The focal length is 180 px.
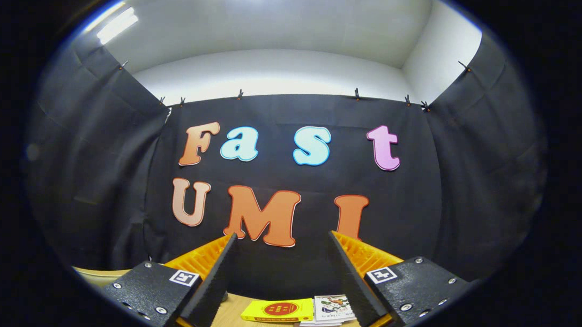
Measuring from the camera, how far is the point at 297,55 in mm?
1842

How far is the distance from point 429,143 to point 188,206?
150.9cm

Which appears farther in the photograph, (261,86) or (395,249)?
(261,86)

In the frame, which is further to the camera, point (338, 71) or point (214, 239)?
point (338, 71)

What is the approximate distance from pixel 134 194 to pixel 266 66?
6.415 ft

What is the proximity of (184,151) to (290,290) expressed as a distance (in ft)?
3.74

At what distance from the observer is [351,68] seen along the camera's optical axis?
1.76 metres

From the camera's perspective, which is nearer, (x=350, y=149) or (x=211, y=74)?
(x=350, y=149)

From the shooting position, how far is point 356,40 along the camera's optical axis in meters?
1.67

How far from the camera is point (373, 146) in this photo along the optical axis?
0.86 m

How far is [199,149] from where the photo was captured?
999mm

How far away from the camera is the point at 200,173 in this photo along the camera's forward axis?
92.9cm

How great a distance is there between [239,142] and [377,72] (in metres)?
2.00

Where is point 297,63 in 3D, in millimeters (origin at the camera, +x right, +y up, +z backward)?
(95, 1356, -1762)

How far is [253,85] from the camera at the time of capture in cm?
159.7

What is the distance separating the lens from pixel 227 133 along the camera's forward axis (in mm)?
1015

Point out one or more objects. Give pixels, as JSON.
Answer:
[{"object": "yellow booklet", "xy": [278, 310]}]

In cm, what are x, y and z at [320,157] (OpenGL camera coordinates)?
(14.6, 3.7, -87.1)
